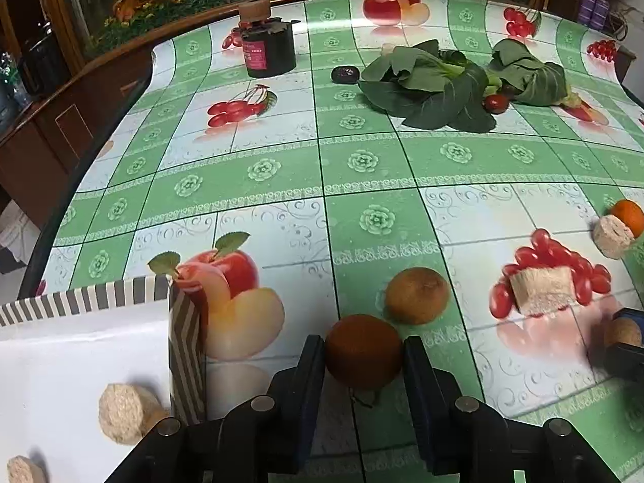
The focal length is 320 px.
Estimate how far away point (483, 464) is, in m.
0.057
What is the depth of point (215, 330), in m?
0.143
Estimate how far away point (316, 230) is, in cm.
17.4
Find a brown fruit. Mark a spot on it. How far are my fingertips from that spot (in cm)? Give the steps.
Where the fingertips would meet: pixel (362, 353), depth ≈ 13.1 cm
Brown fruit: pixel (364, 348), depth ≈ 11.0 cm
Ahead = object depth − fingertip depth = 11.0 − 13.1 = -2.1 cm
Right of the fingertips ≈ 0.1 cm
Down from the fingertips ≈ -0.7 cm
Distance = √(ahead² + right² + down²) = √((-2.1)² + 0.1² + (-0.7)²) = 2.2 cm
